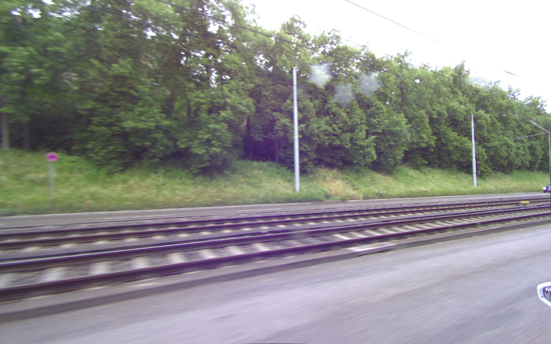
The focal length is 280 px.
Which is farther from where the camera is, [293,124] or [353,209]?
[293,124]

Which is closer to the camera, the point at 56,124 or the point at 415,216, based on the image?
the point at 415,216

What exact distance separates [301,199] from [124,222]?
48.8 feet

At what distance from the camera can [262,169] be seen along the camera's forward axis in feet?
82.4

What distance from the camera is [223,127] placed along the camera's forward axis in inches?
788

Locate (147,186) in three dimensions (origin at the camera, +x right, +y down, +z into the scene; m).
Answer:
(-8.30, 0.79, 18.07)

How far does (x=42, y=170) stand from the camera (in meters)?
16.5

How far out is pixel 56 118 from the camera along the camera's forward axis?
1041 inches

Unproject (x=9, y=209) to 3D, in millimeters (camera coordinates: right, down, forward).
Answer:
(-12664, 1601, 13368)

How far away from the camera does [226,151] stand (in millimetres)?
22678

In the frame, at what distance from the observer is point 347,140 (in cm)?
2983

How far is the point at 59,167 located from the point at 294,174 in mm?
17619

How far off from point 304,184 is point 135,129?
45.4ft

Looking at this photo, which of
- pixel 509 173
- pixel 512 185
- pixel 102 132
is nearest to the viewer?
pixel 102 132

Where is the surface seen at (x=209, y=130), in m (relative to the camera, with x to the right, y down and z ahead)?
(-4.83, -3.02, 20.18)

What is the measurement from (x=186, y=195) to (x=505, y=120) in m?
59.2

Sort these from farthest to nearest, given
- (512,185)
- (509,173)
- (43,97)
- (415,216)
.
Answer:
1. (509,173)
2. (512,185)
3. (43,97)
4. (415,216)

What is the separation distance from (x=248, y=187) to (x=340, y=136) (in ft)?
42.3

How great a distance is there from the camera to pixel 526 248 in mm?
6057

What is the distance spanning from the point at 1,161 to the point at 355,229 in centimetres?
1940

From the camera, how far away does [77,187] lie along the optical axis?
54.1 ft

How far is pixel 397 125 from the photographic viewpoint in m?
31.9
